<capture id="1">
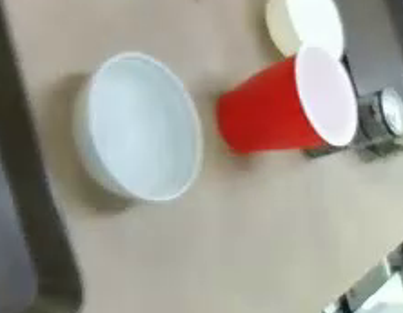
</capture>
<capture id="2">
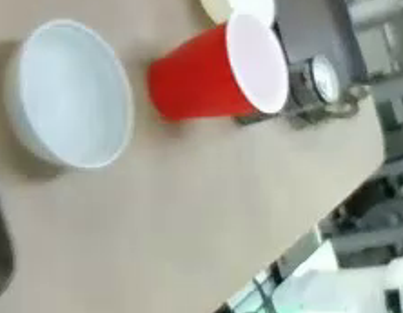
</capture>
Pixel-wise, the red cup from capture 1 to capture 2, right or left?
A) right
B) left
B) left
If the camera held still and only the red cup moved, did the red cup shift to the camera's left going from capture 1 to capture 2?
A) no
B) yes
B) yes
